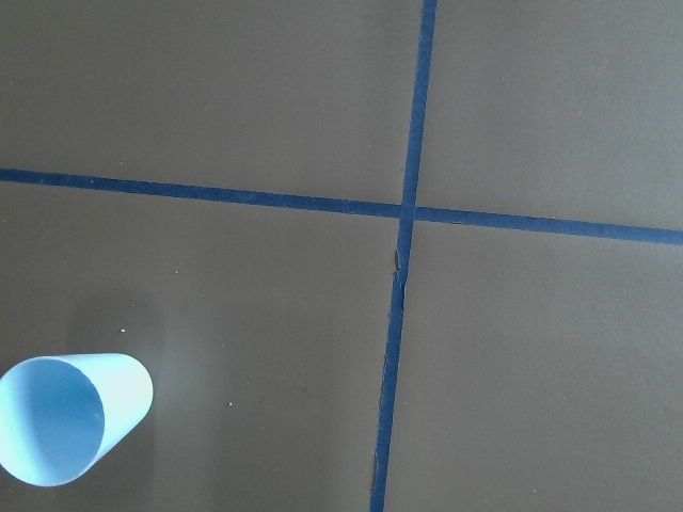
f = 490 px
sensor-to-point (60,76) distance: 15.4 inches.
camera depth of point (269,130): 14.8 inches.
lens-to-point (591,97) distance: 14.1 inches.
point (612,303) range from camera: 13.8 inches.
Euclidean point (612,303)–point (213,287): 11.4 inches.
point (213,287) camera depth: 14.7 inches.
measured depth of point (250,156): 14.8 inches.
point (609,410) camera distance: 13.7 inches.
